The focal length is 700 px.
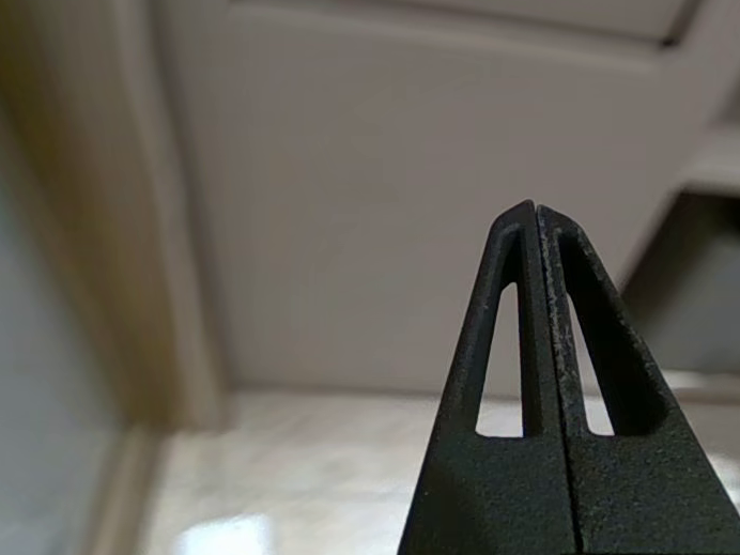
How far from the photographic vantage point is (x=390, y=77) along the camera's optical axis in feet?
1.581

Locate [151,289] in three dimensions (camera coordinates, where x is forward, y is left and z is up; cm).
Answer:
(63.9, 18.6, -0.9)

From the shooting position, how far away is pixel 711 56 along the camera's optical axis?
446 millimetres

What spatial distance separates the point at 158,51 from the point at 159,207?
127 mm

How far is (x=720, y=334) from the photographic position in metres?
0.807

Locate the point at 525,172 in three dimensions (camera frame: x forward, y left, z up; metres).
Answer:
(0.554, -0.126, 0.086)

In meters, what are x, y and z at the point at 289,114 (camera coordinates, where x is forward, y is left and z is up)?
(0.516, 0.057, 0.118)

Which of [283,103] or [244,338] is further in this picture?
[244,338]

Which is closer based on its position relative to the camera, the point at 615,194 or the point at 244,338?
the point at 615,194

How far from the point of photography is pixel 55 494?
0.609 metres

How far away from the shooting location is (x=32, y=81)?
0.448 meters

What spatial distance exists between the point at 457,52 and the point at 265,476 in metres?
0.577

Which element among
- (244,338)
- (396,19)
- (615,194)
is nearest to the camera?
(396,19)

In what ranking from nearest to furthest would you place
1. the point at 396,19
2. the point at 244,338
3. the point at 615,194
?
the point at 396,19, the point at 615,194, the point at 244,338

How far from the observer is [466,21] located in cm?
45.0

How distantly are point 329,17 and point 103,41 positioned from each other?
133 millimetres

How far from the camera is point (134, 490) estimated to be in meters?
0.783

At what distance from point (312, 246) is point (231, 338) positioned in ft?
0.677

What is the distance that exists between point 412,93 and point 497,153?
8.9cm

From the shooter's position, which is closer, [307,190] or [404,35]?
[404,35]

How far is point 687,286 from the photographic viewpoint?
74.8cm

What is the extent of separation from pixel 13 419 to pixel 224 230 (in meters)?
0.215

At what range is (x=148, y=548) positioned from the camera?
81.6 cm
